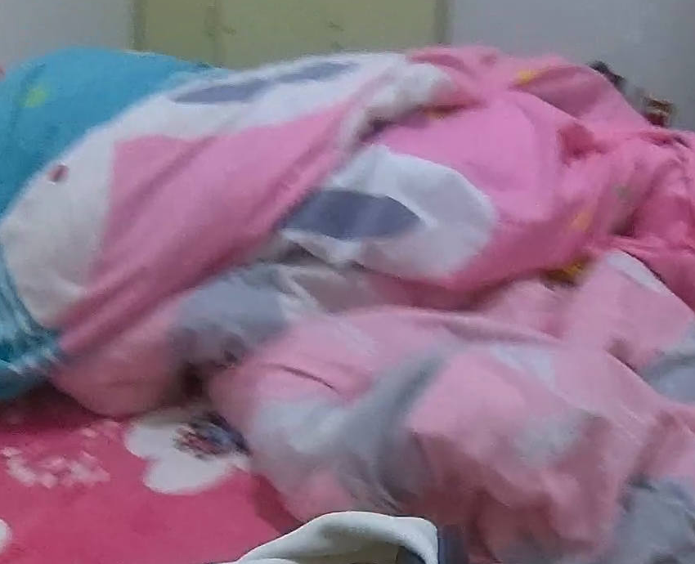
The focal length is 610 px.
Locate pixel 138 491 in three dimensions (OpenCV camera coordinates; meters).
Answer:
(-0.220, 0.203, 0.577)

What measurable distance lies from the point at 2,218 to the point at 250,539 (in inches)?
18.01

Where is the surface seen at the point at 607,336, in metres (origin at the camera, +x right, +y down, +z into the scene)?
(0.263, 0.050, 0.582)

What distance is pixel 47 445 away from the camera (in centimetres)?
65.0

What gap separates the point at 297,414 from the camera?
0.491m

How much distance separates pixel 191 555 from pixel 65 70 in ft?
2.304

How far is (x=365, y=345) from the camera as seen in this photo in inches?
21.66

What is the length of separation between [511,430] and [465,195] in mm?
387

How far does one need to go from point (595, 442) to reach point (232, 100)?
0.535 m

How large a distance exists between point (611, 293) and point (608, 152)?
0.231m

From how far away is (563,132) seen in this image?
74.9cm

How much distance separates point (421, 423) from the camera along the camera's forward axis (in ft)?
1.213

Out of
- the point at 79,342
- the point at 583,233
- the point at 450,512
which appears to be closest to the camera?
the point at 450,512

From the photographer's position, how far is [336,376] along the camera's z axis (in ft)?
1.728

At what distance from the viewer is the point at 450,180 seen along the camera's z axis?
2.267 feet

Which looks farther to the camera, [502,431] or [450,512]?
[450,512]

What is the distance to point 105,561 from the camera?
0.479 metres

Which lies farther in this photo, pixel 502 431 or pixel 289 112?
pixel 289 112

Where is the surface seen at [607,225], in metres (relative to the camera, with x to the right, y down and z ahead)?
(0.338, -0.084, 0.758)

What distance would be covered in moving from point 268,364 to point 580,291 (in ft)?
1.225

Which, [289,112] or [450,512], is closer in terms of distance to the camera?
[450,512]

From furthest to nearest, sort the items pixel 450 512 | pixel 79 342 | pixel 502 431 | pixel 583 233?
1. pixel 583 233
2. pixel 79 342
3. pixel 450 512
4. pixel 502 431

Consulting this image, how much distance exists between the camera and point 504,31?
76.07 inches
